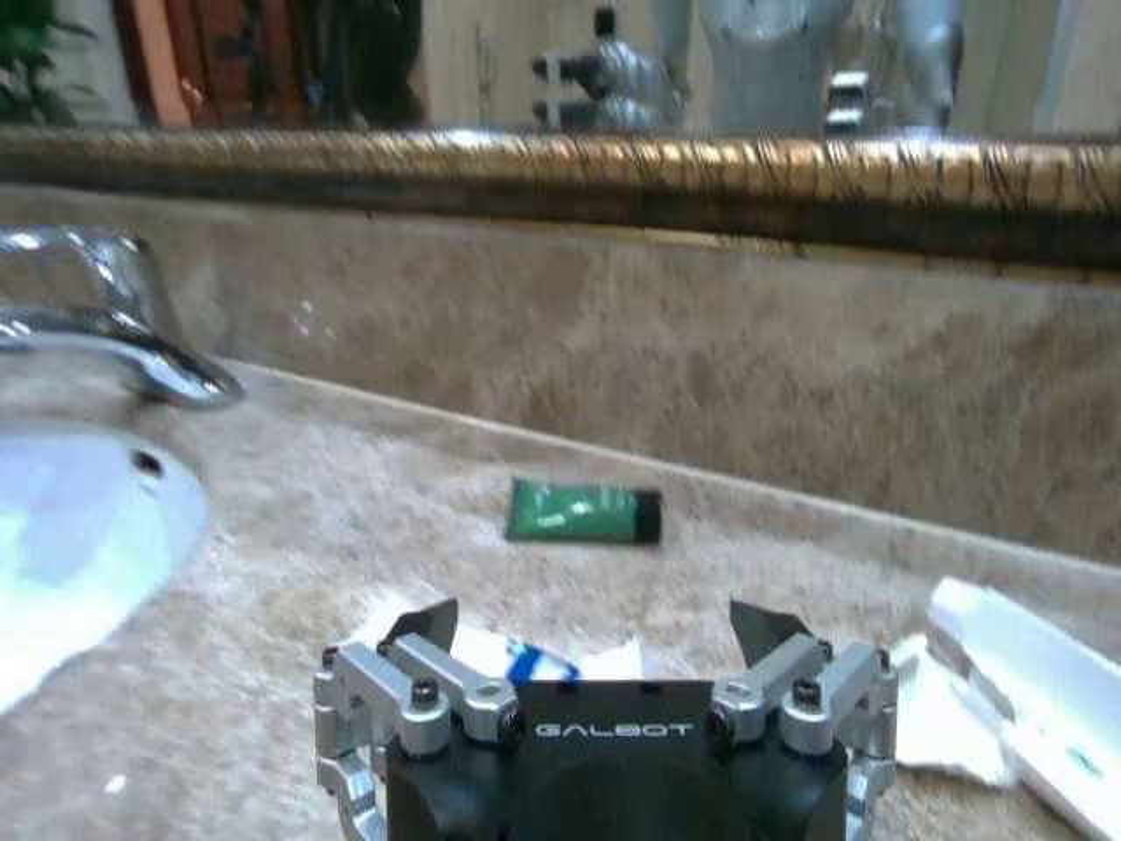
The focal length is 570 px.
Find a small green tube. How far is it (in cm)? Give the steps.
Location: (547, 512)
Edge pixels: (511, 509), (659, 513)
Apparent size = sqrt((659 - 511)^2 + (513 - 509)^2) = 148 px
True size: about 9.6 cm
Depth = focal length * true size / apparent size = 570 * 9.6 / 148 = 37.0 cm
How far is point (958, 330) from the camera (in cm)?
33.4
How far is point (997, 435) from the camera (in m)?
0.339
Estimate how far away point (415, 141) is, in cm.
43.6
